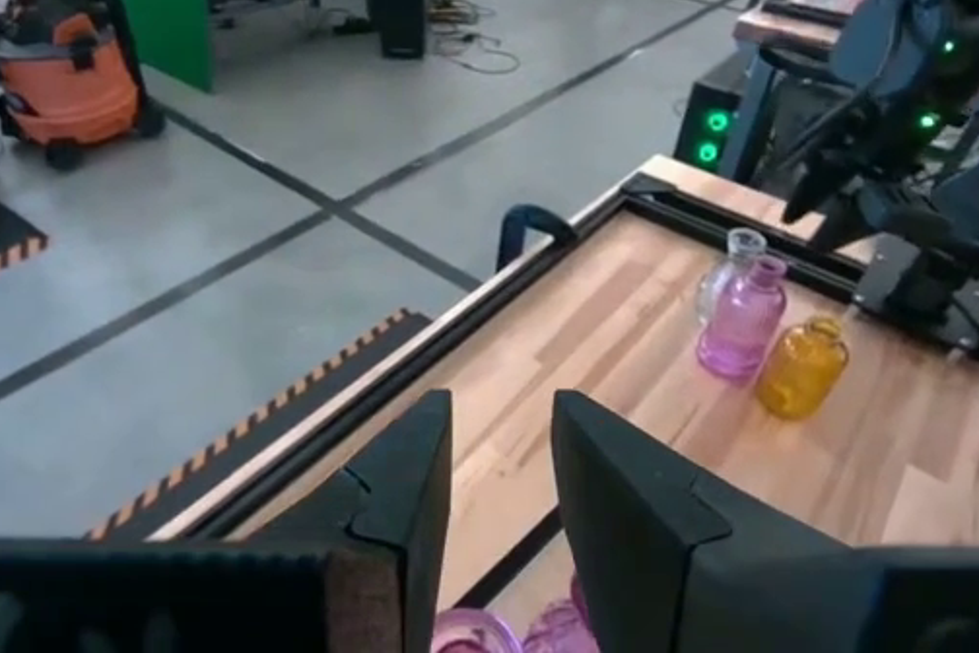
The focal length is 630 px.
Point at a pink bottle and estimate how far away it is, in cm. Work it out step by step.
Pixel: (744, 323)
Endpoints: (719, 375), (774, 258)
Span in the image = √((774 - 719)² + (375 - 258)²) = 129 px
True span ≈ 13.2 cm
Distance from the camera = focal length × true span / span in the image = 630 × 13.2 / 129 = 64.5 cm
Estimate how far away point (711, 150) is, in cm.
226.3
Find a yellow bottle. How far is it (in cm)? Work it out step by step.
Pixel: (809, 358)
Endpoints: (773, 414), (832, 321)
Span in the image = √((832 - 773)² + (414 - 321)²) = 110 px
True span ≈ 10.5 cm
Distance from the camera = focal length × true span / span in the image = 630 × 10.5 / 110 = 60.1 cm
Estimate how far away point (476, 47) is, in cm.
378.3
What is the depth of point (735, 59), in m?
2.392
